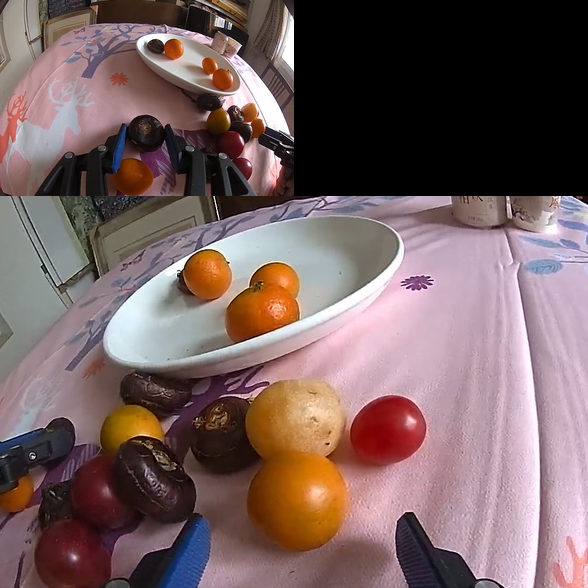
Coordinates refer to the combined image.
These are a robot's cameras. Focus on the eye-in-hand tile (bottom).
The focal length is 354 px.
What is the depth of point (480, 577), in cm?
10.5
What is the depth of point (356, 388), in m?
0.19
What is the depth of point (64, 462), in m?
0.22
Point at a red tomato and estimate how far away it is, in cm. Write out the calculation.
Pixel: (388, 429)
Edge pixels: (352, 448), (422, 413)
Apparent size = sqrt((422 - 352)**2 + (448 - 413)**2) = 78 px
Real size ~ 3.3 cm
Distance = focal length * real size / apparent size = 354 * 3.3 / 78 = 15.0 cm
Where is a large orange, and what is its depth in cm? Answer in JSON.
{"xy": [297, 500], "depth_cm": 11.8}
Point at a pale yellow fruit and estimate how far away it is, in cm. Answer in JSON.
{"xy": [297, 420], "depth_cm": 13.8}
